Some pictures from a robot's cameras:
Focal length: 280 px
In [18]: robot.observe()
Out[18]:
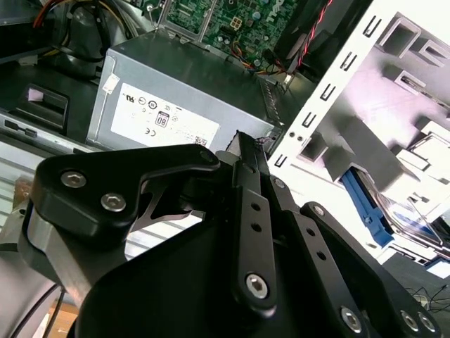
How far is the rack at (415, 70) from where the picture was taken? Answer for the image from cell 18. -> It's 330mm away.
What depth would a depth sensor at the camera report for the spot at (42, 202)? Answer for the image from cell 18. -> The spot at (42, 202) sits about 70mm away.
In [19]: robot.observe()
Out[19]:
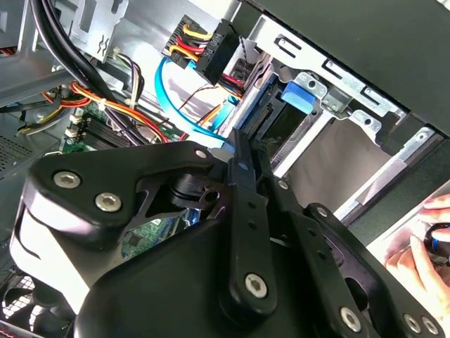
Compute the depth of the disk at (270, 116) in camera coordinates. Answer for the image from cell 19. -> Roughly 154mm from the viewpoint.
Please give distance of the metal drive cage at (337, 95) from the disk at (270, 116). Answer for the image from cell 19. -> Approximately 35mm.
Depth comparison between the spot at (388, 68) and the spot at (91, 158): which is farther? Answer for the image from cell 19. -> the spot at (388, 68)
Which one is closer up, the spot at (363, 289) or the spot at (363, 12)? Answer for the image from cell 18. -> The spot at (363, 289) is nearer.
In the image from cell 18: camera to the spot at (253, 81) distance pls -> Roughly 304mm from the viewpoint.
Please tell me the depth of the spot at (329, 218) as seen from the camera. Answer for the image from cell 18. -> It's 114mm away.
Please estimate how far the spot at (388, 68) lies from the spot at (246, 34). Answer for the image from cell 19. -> I get 62mm.
